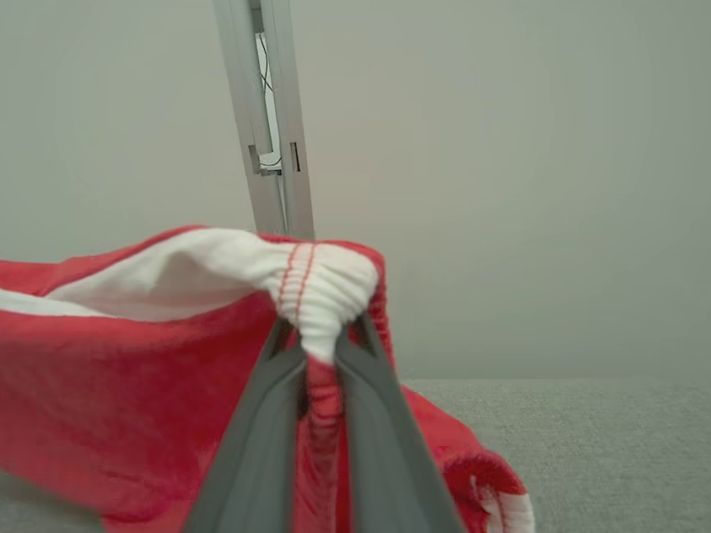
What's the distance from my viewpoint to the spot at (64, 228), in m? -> 0.543 meters, roughly.
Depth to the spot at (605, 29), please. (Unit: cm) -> Close to 42.9 centimeters.
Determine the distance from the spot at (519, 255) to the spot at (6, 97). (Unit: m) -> Around 0.680 meters, point to point.
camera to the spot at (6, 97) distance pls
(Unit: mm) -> I'd estimate 472 millimeters.
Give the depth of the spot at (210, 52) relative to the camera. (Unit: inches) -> Estimated at 17.6 inches.
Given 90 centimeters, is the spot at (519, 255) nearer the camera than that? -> yes
